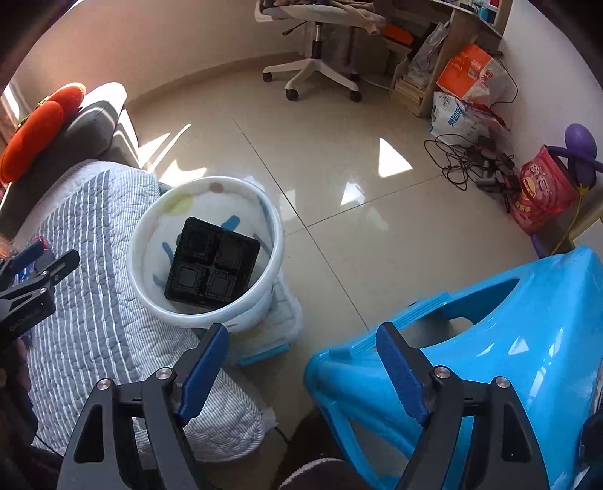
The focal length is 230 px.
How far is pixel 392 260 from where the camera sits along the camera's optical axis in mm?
581

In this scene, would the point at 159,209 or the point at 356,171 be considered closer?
the point at 159,209

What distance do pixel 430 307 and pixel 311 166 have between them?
0.559 m

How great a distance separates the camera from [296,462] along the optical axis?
1.223ft

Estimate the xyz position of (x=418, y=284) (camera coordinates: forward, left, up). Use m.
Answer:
(0.558, -0.306, -0.051)

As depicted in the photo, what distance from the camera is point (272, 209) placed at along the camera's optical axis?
0.253 meters

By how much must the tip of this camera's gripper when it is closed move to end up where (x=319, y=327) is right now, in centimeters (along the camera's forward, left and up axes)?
(37.7, -3.7, -10.3)

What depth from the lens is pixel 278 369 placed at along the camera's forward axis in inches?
18.29

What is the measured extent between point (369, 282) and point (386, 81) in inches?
55.94

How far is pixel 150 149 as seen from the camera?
2.491ft

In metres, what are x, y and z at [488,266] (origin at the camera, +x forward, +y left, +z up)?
(0.593, -0.621, -0.004)

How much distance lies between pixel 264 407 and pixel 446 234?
683 mm

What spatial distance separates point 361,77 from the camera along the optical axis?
1.088 m

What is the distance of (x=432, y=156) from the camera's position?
78.7 cm

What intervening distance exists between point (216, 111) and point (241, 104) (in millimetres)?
119

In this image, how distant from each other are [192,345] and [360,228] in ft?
1.665

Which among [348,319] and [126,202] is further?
[348,319]

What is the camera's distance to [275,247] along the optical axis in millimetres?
234

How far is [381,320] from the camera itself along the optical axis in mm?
517

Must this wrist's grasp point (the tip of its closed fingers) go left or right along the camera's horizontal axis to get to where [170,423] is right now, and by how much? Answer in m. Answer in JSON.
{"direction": "left", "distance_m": 0.040}

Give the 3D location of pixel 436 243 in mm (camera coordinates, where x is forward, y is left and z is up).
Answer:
(612, -403, 64)

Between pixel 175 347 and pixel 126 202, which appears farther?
pixel 126 202

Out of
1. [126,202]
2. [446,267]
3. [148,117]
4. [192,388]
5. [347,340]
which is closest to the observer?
[192,388]

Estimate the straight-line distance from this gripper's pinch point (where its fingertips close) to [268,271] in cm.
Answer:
10.4

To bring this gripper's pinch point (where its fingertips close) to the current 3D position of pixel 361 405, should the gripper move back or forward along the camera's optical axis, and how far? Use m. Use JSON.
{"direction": "forward", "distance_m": 0.089}

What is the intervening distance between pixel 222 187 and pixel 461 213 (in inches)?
30.62

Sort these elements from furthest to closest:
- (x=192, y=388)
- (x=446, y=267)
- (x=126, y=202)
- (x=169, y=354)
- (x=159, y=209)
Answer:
(x=446, y=267)
(x=126, y=202)
(x=159, y=209)
(x=169, y=354)
(x=192, y=388)
